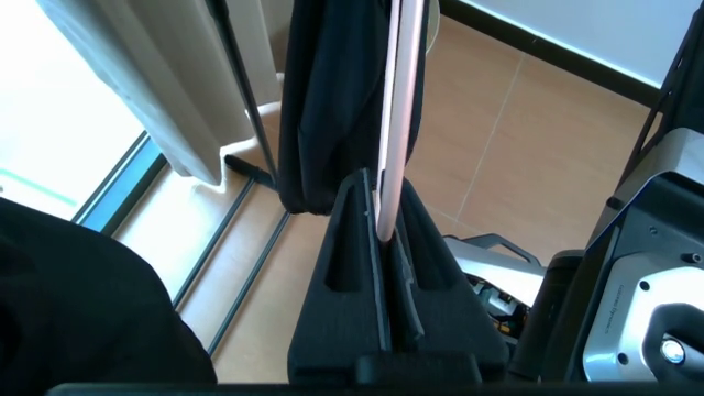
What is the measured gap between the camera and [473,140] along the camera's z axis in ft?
4.43

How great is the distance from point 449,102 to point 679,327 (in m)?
1.21

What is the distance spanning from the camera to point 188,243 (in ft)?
3.72

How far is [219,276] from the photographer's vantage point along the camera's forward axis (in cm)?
110.8

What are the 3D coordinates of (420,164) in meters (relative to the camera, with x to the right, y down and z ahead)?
(0.249, -0.118, 1.299)

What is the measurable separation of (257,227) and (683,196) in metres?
1.05

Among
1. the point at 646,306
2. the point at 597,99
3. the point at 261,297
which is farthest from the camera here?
the point at 597,99

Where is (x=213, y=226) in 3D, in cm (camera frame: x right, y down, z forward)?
(-44.5, 9.3, 116.0)

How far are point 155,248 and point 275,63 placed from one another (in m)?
0.70

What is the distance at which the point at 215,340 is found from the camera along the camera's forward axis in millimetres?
1043

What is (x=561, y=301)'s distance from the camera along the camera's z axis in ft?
1.24

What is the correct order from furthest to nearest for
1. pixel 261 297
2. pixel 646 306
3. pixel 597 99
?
pixel 597 99, pixel 261 297, pixel 646 306

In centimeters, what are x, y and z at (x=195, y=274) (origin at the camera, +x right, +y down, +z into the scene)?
(-47.9, 23.7, 109.6)

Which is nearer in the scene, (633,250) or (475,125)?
(633,250)

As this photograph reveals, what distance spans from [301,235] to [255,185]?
23.8cm

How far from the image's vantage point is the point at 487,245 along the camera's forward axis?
0.96 metres

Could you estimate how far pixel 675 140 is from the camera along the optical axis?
0.33 meters

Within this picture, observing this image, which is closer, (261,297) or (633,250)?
(633,250)

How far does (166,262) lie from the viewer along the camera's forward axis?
3.641 feet

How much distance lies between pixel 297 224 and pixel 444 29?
3.388 ft

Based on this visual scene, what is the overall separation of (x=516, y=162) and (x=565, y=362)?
1.16m

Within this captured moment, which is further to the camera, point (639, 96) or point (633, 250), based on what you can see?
point (639, 96)

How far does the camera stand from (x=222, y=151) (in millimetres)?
1242
